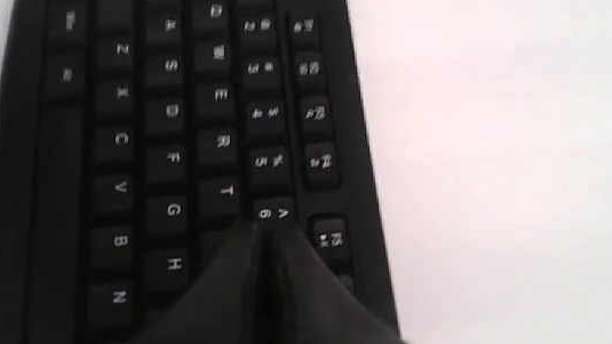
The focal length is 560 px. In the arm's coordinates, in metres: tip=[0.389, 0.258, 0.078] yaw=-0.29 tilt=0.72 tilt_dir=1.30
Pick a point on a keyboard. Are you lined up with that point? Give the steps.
Keyboard: pixel (179, 100)
Going straight down, the gripper lands at: (259, 314)
Gap right in the picture ≈ -0.032 m
Gap up in the picture ≈ 0.076 m
Picture right, in the arm's axes = (cos(yaw), sin(yaw)) = (cos(-0.29), sin(-0.29)) = (0.958, -0.286)
Picture up, in the arm's axes = (-sin(yaw), cos(yaw)) = (0.286, 0.958)
Move = gap right × picture right + gap up × picture up = -0.032 × (0.958, -0.286) + 0.076 × (0.286, 0.958) = (-0.009, 0.082) m
Goal = tip + move = (0.389, 0.258) + (-0.009, 0.082) = (0.380, 0.340) m
Distance to move = √((-0.009)² + 0.082²) = 0.082 m
Lined up (within 0.02 m)? 0.082 ≥ 0.02, so no
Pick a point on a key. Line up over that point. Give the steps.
Key: pixel (320, 162)
Going straight down, the gripper lands at: (259, 314)
Gap right in the picture ≈ 0.021 m
Gap up in the picture ≈ 0.051 m
Picture right, in the arm's axes = (cos(yaw), sin(yaw)) = (cos(-0.29), sin(-0.29)) = (0.958, -0.286)
Picture up, in the arm's axes = (-sin(yaw), cos(yaw)) = (0.286, 0.958)
Move = gap right × picture right + gap up × picture up = 0.021 × (0.958, -0.286) + 0.051 × (0.286, 0.958) = (0.035, 0.043) m
Goal = tip + move = (0.389, 0.258) + (0.035, 0.043) = (0.424, 0.301) m
Distance to move = √(0.035² + 0.043²) = 0.055 m
Lined up already (within 0.02 m)? 0.055 ≥ 0.02, so no
